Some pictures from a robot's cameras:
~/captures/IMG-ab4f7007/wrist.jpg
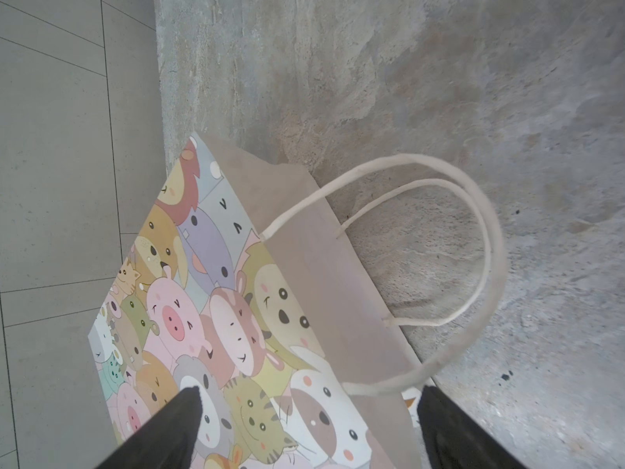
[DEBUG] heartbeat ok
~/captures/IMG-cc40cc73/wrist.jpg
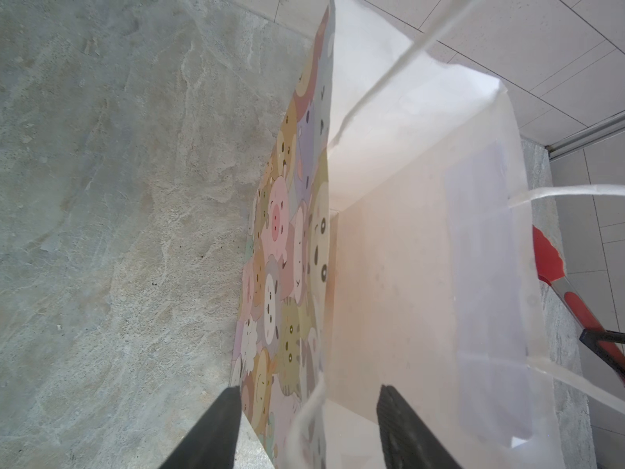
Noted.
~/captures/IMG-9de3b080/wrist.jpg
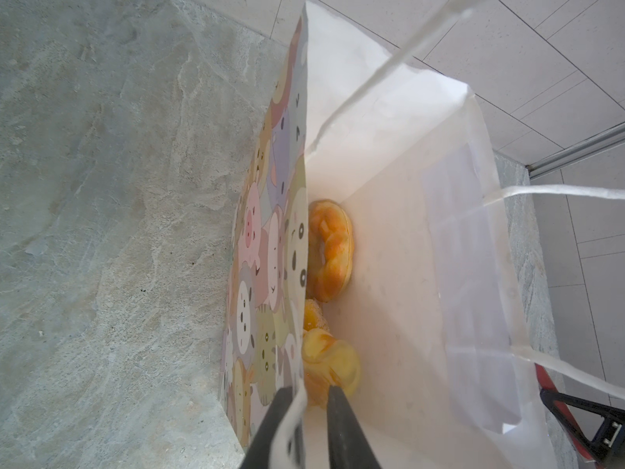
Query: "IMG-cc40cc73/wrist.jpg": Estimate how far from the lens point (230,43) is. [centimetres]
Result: about 40.3 cm
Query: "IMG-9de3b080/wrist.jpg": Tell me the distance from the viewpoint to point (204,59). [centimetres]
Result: about 39.2 cm
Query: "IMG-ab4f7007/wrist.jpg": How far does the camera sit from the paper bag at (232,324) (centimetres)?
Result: about 15.5 cm
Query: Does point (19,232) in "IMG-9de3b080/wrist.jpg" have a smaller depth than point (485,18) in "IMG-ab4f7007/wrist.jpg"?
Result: no
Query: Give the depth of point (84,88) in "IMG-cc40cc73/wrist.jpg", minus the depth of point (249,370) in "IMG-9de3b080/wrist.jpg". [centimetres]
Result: 12.6 cm
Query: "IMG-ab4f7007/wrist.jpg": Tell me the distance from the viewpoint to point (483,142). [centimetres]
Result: about 16.1 cm
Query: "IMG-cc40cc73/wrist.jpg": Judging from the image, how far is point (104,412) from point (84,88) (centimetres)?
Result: about 33.3 cm
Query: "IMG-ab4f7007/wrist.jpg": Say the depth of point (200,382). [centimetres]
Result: about 18.1 cm
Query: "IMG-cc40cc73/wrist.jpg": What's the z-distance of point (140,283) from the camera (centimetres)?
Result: about 28.7 cm
